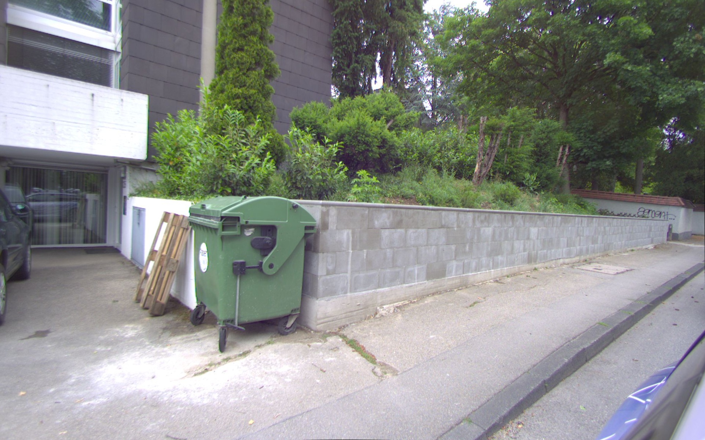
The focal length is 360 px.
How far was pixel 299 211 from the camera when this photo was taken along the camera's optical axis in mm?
3725

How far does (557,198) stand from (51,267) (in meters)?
15.9

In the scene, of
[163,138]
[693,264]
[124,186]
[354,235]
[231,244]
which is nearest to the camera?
[231,244]

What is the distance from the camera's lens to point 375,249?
462cm

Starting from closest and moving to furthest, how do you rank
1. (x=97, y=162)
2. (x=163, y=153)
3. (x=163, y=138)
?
(x=163, y=153) < (x=163, y=138) < (x=97, y=162)

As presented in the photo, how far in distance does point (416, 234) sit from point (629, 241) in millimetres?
11825

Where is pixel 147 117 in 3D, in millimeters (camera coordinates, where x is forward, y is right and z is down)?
(7870, -4321, -2034)

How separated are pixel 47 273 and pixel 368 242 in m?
5.77

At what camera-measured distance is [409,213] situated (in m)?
5.03

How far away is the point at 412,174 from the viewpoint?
8.95 meters

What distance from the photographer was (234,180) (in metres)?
4.93

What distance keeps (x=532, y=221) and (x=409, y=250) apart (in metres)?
3.98

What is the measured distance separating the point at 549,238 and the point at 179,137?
26.1ft

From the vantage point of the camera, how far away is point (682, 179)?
20.0 metres

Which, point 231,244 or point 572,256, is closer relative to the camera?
point 231,244

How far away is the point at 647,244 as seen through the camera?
14.8 m

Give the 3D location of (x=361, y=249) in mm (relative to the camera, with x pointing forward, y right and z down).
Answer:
(4439, 163, 396)

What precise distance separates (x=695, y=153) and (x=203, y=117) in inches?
1022

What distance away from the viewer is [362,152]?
709 cm

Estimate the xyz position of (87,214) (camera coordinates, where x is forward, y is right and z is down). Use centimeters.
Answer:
(968, -691, -4)

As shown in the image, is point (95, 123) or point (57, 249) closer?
point (95, 123)

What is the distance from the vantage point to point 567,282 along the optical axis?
6.66m

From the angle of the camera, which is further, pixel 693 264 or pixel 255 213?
pixel 693 264
